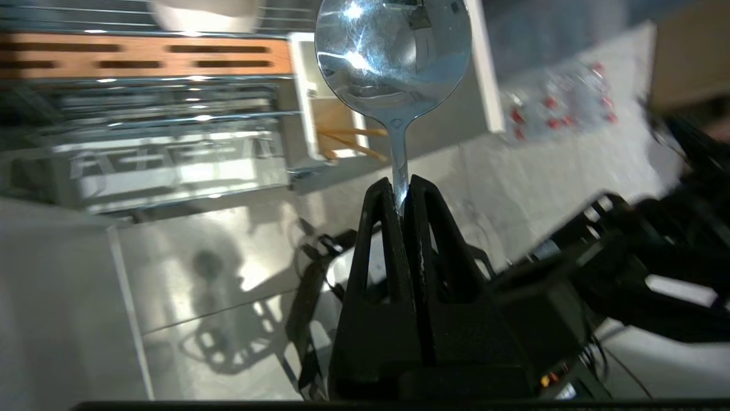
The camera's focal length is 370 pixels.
the metal spoon at (393, 63) distance from viewpoint	0.118 m
pixel (333, 25) distance from viewpoint	0.115 m
pixel (341, 58) distance from viewpoint	0.117 m
pixel (337, 54) distance from viewpoint	0.117 m
pixel (410, 84) distance from viewpoint	0.119 m
pixel (390, 30) distance from viewpoint	0.116 m
pixel (416, 36) depth (from camera)	0.116 m
camera-to-pixel (400, 43) distance	0.117 m
